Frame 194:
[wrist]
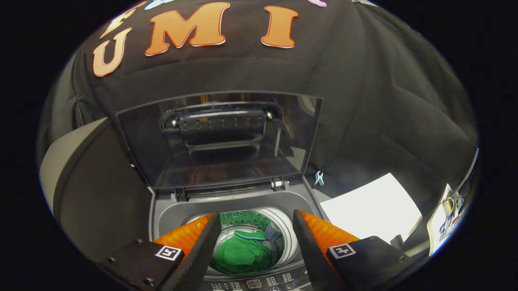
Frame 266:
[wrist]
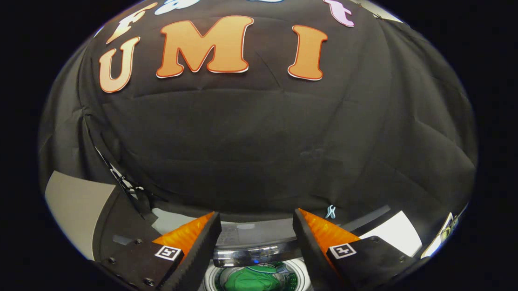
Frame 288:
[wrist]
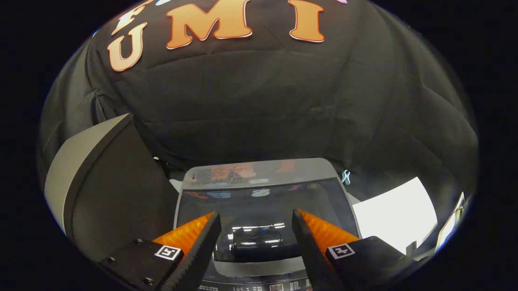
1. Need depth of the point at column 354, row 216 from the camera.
25.7 cm.
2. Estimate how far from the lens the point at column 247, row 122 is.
78.5 cm.
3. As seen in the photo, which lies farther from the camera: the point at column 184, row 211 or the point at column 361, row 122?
The point at column 361, row 122.
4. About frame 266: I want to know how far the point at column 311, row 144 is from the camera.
76.4 cm.
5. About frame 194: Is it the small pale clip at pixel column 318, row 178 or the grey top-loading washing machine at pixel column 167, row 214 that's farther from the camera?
The small pale clip.
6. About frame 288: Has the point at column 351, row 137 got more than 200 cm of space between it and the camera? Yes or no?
No.
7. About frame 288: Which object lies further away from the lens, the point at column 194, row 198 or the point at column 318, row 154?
The point at column 318, row 154.
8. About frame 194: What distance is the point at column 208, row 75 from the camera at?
60.2 cm.
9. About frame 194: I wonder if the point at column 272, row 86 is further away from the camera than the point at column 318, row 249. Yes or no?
Yes.
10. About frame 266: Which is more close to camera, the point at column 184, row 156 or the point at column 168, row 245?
The point at column 168, row 245.
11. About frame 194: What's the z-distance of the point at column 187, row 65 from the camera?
53.7 cm.
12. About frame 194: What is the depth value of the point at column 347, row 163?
102.9 cm.
